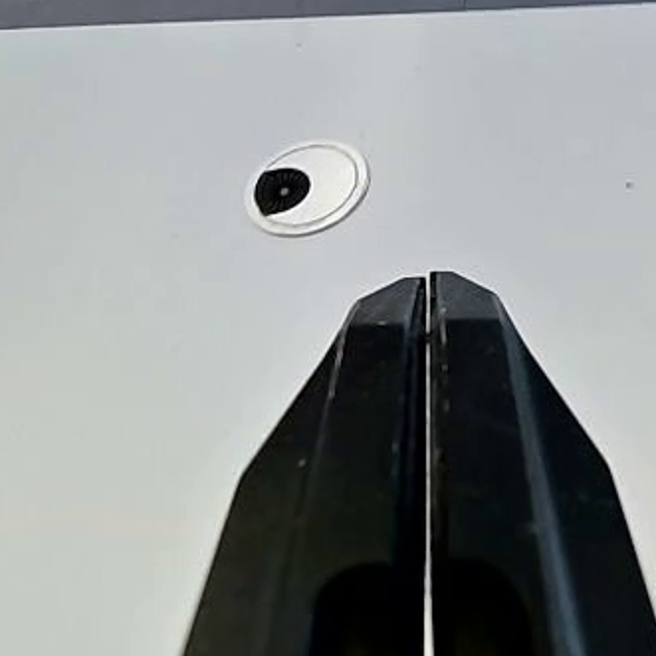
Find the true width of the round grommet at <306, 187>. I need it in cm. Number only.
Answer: 6.1
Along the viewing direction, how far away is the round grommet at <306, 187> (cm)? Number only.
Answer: 29.1
